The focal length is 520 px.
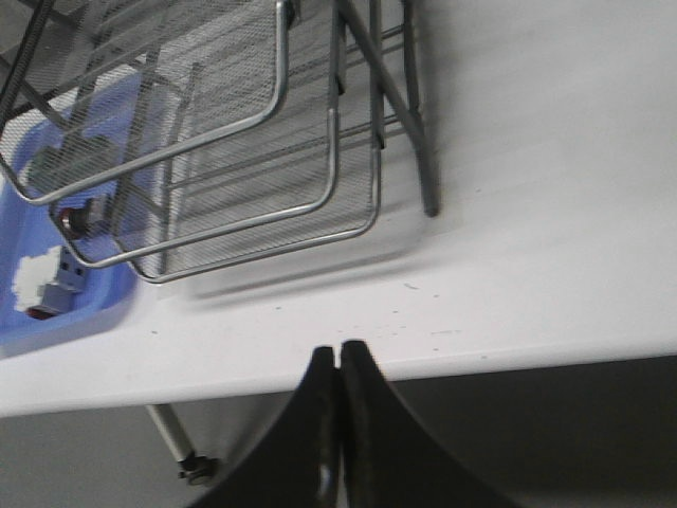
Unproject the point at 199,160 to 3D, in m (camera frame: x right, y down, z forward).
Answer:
(-0.142, -0.085, 0.545)

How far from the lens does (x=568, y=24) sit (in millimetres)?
403

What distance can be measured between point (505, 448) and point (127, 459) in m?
1.081

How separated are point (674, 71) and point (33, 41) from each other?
48.3 centimetres

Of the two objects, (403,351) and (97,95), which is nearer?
(403,351)

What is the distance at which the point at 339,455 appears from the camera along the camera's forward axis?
85mm

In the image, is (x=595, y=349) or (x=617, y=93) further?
(x=617, y=93)

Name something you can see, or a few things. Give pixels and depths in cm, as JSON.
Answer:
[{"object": "rack", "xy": [282, 100], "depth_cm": 27.9}]

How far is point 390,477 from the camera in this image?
6.5 centimetres

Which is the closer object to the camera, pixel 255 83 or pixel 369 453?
pixel 369 453

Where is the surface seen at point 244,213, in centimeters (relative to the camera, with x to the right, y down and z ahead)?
(-8.4, -2.7, 48.7)

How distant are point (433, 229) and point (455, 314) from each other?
6.9 cm

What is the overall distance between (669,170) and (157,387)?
0.427 metres

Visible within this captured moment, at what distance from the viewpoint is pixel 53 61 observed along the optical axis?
0.456m

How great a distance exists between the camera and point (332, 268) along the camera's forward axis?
41.9 cm

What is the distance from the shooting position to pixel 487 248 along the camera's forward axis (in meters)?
0.359

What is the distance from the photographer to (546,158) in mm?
366

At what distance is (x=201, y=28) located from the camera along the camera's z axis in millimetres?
361
